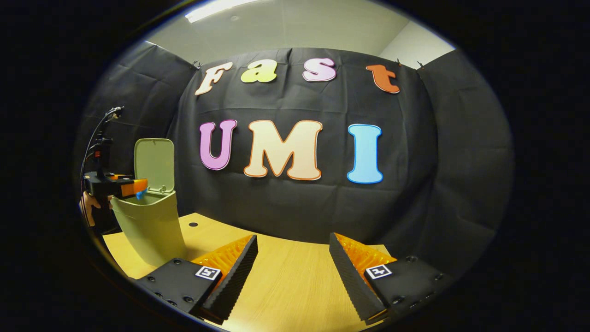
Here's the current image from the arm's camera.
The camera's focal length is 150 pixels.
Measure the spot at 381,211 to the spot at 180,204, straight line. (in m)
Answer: 1.146 m
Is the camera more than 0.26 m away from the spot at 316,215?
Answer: Yep
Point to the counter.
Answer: 286,276
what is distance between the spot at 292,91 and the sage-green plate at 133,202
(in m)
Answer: I can't tell, because I don't see any sage-green plate.
